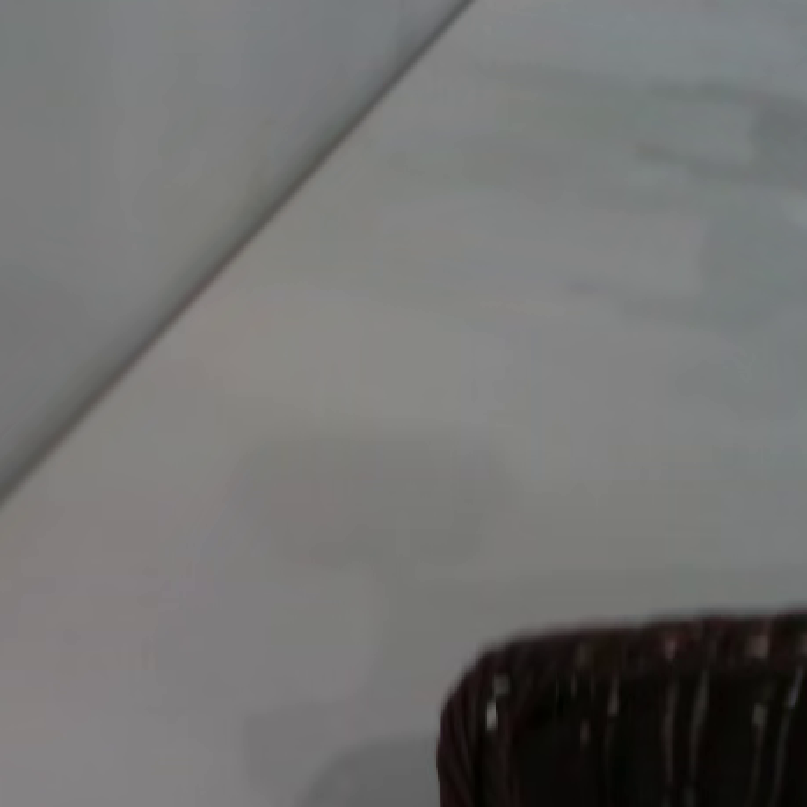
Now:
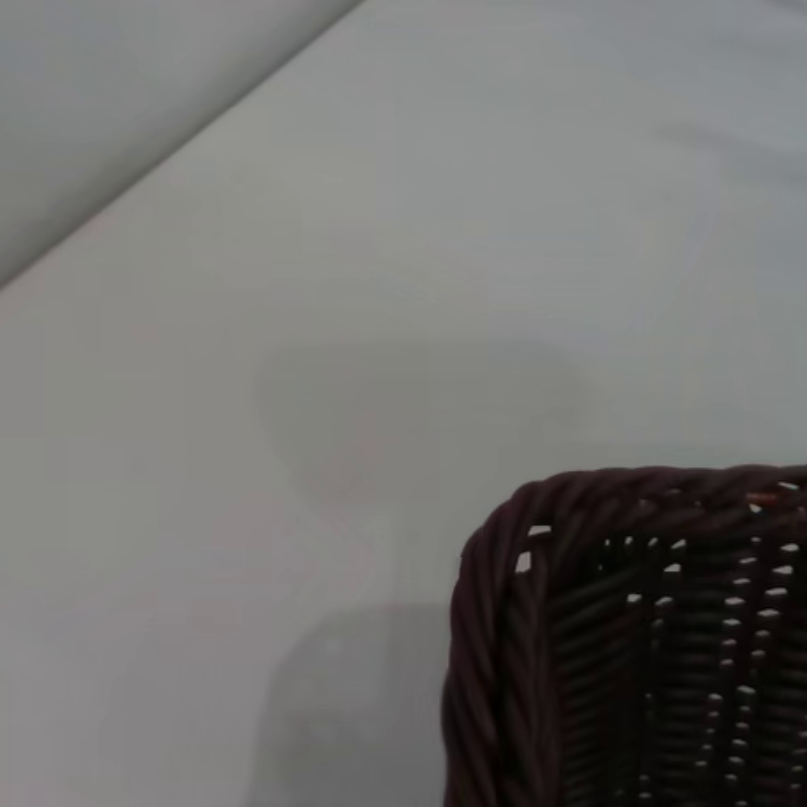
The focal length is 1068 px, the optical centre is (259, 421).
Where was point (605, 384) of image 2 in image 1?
[544, 529]
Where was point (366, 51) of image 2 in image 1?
[298, 242]
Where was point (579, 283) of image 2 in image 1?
[510, 438]
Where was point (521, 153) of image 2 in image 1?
[444, 322]
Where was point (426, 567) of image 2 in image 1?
[410, 720]
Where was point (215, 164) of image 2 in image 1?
[179, 364]
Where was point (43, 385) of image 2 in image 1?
[51, 593]
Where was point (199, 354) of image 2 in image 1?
[186, 544]
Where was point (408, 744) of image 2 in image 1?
out of view
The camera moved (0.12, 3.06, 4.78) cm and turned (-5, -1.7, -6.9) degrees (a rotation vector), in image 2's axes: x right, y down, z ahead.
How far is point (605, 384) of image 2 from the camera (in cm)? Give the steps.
In image 1: (544, 529)
Lens distortion: small
Without the rotation = (544, 529) rotated by (5, 1.7, 6.9) degrees = (567, 472)
Disparity in y = 472 - 384 = 88 px
Pixels from centre = 472 - 421 = 51 px
Depth = (focal length · move down - pixels from centre · move ahead) / disparity = (1068 · 3.06 - 51 · 4.78) / 88 = (3268.08 - 243.78) / 88 = 3024.3 / 88 = 34.4 cm
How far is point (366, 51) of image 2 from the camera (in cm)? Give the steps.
In image 1: (298, 242)
Lens distortion: small
Without the rotation = (298, 242) rotated by (5, 1.7, 6.9) degrees = (358, 152)
Disparity in y = 152 - 51 = 101 px
Pixels from centre = 152 - 421 = -269 px
Depth = (focal length · move down - pixels from centre · move ahead) / disparity = (1068 · 3.06 - (-269) · 4.78) / 101 = (3268.08 - (-1285.82)) / 101 = 4553.9 / 101 = 45.1 cm
